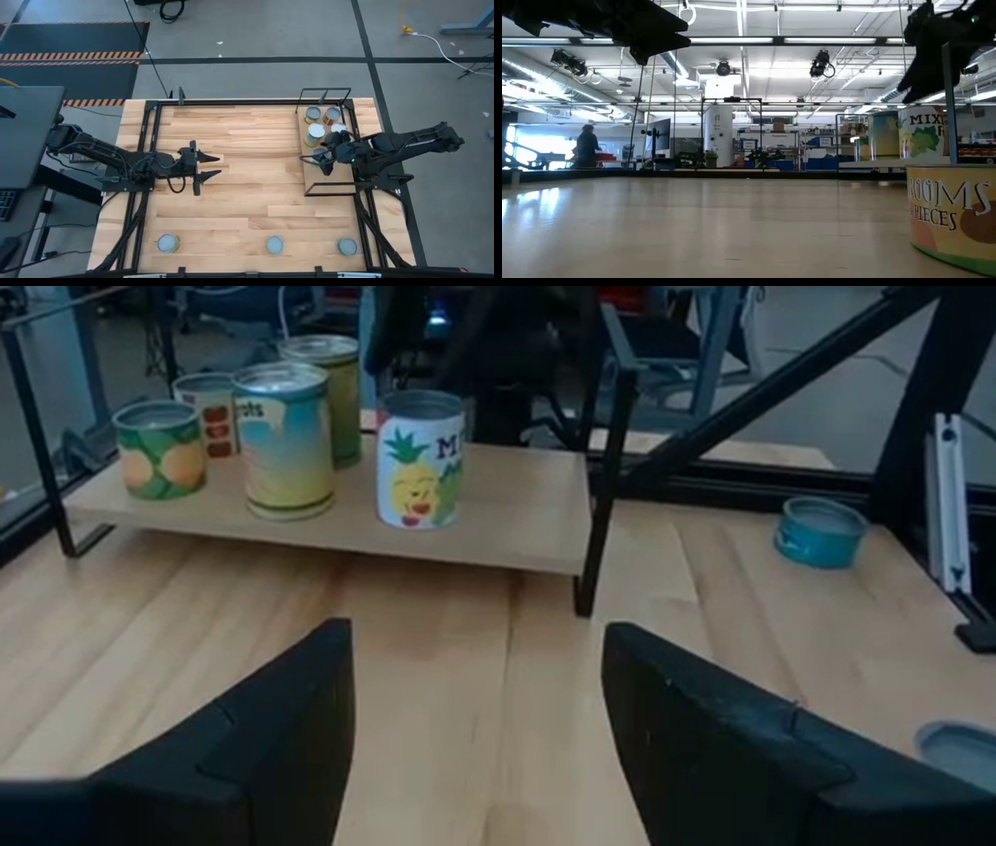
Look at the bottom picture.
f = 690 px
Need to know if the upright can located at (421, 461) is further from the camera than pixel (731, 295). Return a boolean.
false

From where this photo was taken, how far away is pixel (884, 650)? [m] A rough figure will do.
approximately 0.51 m

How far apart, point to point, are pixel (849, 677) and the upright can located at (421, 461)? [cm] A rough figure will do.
approximately 32 cm

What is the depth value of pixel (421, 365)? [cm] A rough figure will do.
approximately 49 cm

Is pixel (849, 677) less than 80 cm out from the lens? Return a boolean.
true

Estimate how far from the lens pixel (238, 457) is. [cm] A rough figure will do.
approximately 58 cm

